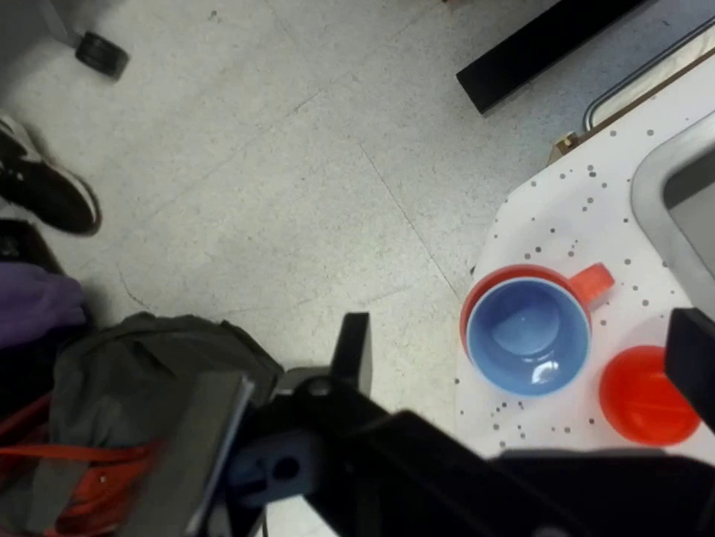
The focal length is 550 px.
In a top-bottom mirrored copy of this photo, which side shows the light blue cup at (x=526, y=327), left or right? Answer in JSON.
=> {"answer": "right"}
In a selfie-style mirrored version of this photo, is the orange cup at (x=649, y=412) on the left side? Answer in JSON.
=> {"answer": "yes"}
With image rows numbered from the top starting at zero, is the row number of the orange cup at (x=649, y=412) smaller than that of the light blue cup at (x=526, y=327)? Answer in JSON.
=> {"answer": "no"}
